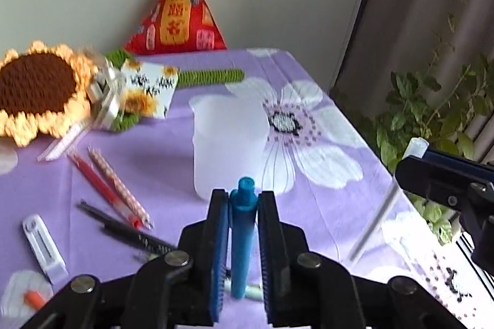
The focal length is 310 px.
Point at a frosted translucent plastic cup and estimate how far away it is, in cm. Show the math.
Location: (224, 162)
Endpoints: (194, 148), (264, 147)
Size in pixels = √((264 - 194)² + (148 - 147)²) = 70 px
True size ≈ 6.4 cm
Distance from the camera = focal length × true size / size in pixels = 310 × 6.4 / 70 = 28.3 cm
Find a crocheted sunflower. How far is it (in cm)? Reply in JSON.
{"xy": [32, 92], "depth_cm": 31.8}
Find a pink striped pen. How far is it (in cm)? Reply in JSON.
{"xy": [96, 155], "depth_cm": 33.6}
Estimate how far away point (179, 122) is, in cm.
41.0
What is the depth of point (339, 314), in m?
0.057
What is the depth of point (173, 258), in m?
0.078
